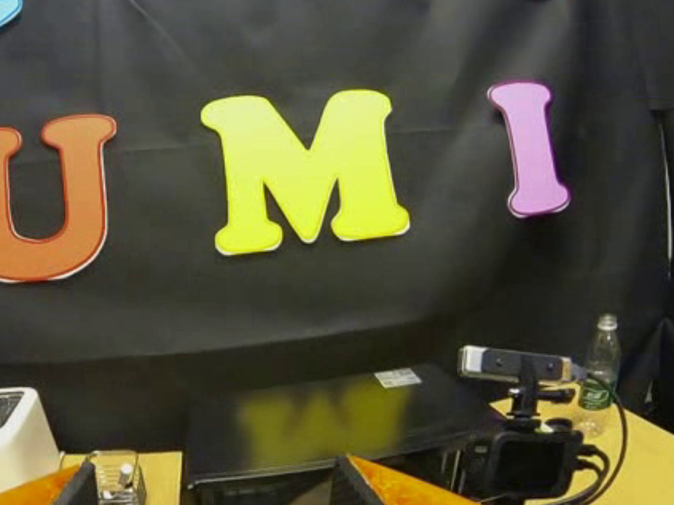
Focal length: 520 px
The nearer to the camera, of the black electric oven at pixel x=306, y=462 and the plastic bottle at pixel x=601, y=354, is the black electric oven.
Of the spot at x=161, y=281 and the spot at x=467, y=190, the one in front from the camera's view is the spot at x=161, y=281.
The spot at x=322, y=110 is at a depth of 80.3cm.
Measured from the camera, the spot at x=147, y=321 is 70.2cm away.
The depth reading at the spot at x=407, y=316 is 82.1cm.
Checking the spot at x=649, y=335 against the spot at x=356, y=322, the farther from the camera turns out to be the spot at x=649, y=335.
